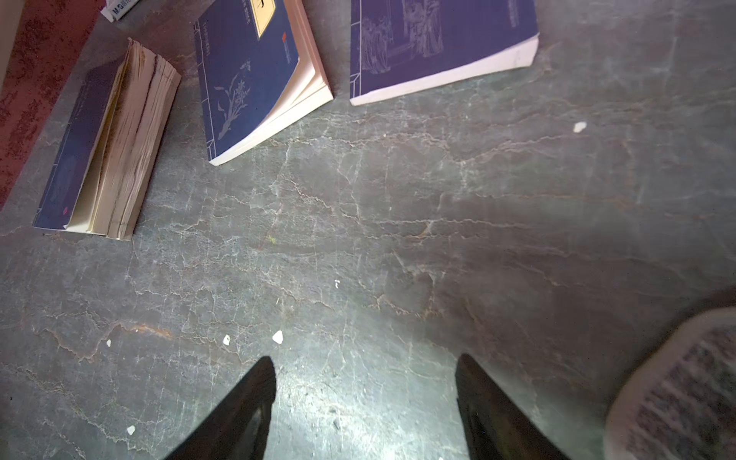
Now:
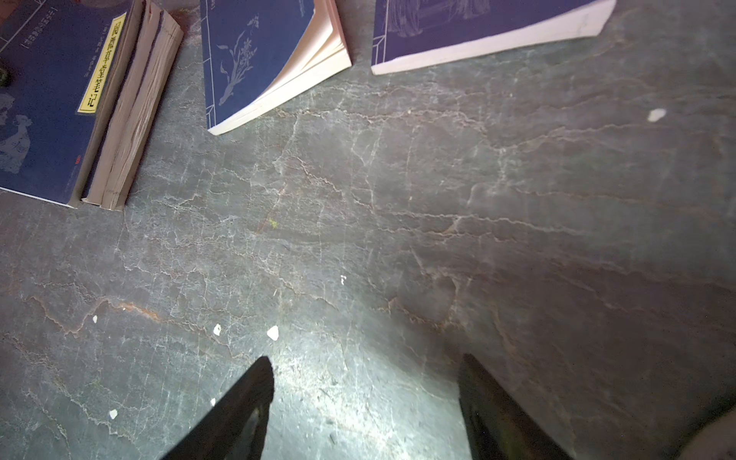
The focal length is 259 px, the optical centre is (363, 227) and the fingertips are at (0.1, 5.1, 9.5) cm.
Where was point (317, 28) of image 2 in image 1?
[303, 69]
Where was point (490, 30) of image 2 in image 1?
[445, 65]
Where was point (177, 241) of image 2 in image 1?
[184, 263]
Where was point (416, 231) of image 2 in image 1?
[397, 236]
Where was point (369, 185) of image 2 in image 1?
[354, 200]
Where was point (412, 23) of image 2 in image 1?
[382, 62]
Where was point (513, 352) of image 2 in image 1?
[483, 330]
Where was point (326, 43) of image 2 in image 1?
[311, 81]
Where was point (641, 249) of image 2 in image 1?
[576, 235]
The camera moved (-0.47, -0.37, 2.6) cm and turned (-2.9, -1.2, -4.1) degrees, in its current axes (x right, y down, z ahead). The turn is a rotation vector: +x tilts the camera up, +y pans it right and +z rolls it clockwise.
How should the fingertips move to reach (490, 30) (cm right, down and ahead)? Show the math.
Same point in image 1: (445, 65)
Lens distortion: small
Without the rotation = (445, 65) rotated by (2.9, 1.2, 4.1) degrees = (466, 52)
Shift in x = 466 - 490 = -24 px
Pixels from centre = 466 - 363 = 103 px
Depth = (focal length * move right - pixels from centre * move ahead) / shift = (259 * (-0.47) - 103 * 2.6) / (-24) = (-121.73 - 267.8) / (-24) = -389.53 / (-24) = 16.2 cm
Right of the camera: about 8.0 cm
Down from the camera: about -11.6 cm
From the fingertips = (right, down, depth) - fingertips = (8.0, -11.6, 16.2) - (0.1, 5.1, 9.5) = (7.9, -16.7, 6.7) cm
Between the fingers? no
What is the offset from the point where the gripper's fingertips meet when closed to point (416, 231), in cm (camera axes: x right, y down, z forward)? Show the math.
Same point in image 1: (397, 236)
Lens distortion: small
Without the rotation = (397, 236) rotated by (2.9, 1.2, 4.1) degrees = (402, 226)
Shift in x = 402 - 416 = -14 px
Pixels from centre = 402 - 363 = 39 px
Depth = (focal length * move right - pixels from centre * move ahead) / shift = (259 * (-0.47) - 39 * 2.6) / (-14) = (-121.73 - 101.4) / (-14) = -223.13 / (-14) = 15.9 cm
Right of the camera = (x - centre x) * depth / focal length = (416 - 363) * 15.9 / 259 = 3.3 cm
Down from the camera = (y - centre y) * depth / focal length = (231 - 227) * 15.9 / 259 = 0.2 cm
From the fingertips = (right, down, depth) - fingertips = (3.3, 0.2, 15.9) - (0.1, 5.1, 9.5) = (3.2, -4.9, 6.4) cm
Between the fingers? no
